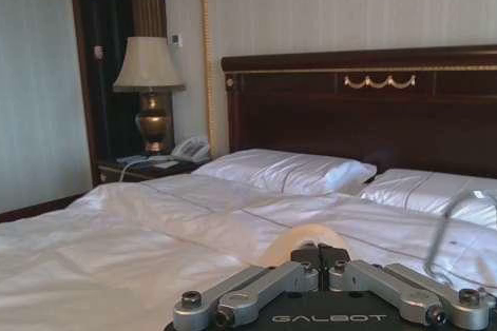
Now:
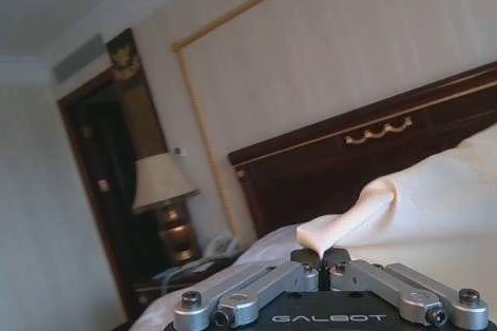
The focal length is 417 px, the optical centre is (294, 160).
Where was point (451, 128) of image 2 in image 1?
[454, 100]
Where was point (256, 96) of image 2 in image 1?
[267, 4]
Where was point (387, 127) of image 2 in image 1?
[389, 79]
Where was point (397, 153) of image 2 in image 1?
[391, 109]
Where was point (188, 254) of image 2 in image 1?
[158, 147]
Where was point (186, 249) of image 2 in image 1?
[157, 141]
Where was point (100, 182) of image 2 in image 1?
[96, 49]
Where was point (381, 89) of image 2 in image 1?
[397, 35]
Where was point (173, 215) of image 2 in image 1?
[153, 104]
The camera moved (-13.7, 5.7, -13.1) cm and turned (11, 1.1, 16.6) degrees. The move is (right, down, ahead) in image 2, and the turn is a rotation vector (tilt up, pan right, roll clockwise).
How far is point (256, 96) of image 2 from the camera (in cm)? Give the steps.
In image 1: (267, 4)
Lens distortion: small
With the camera's turn undone = (267, 4) rotated by (-11, -1.1, -16.6) degrees = (230, 103)
Disparity in x = 230 − 256 = -26 px
Pixels from centre = 230 − 294 = -64 px
Depth = (focal length × move right − pixels from centre × move ahead) / disparity = (417 × (-13.7) − (-64) × (-13.1)) / (-26) = (-5712.9 − 838.4) / (-26) = -6551.3 / (-26) = 252.0 cm
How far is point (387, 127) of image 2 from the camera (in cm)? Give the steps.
In image 1: (389, 79)
Lens distortion: small
With the camera's turn undone = (389, 79) rotated by (-11, -1.1, -16.6) degrees = (364, 137)
Disparity in x = 364 − 387 = -23 px
Pixels from centre = 364 − 294 = 70 px
Depth = (focal length × move right − pixels from centre × move ahead) / disparity = (417 × (-13.7) − 70 × (-13.1)) / (-23) = (-5712.9 − (-917)) / (-23) = -4795.9 / (-23) = 208.5 cm
